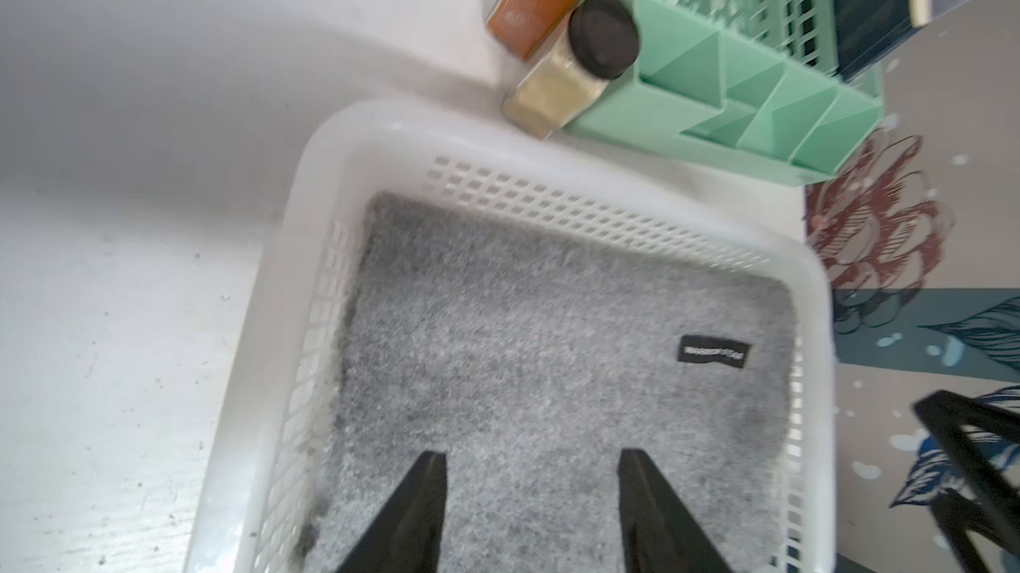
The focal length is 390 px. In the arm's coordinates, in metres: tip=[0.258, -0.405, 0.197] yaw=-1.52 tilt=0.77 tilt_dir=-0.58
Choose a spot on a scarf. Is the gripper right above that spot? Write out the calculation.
Scarf: at (545, 338)
Going straight down, the gripper lands at: (421, 379)
Gap right in the picture ≈ 0.069 m
Gap up in the picture ≈ 0.017 m
Picture right, in the arm's axes = (cos(yaw), sin(yaw)) = (cos(-1.52), sin(-1.52)) = (0.051, -0.999)
Picture up, in the arm's axes = (-sin(yaw), cos(yaw)) = (0.999, 0.051)
Move = gap right × picture right + gap up × picture up = 0.069 × (0.051, -0.999) + 0.017 × (0.999, 0.051) = (0.021, -0.068) m
New position = tip + move = (0.258, -0.405) + (0.021, -0.068) = (0.279, -0.473) m
Distance to move = √(0.021² + (-0.068)²) = 0.071 m
Lined up (within 0.02 m)? 0.071 ≥ 0.02, so no
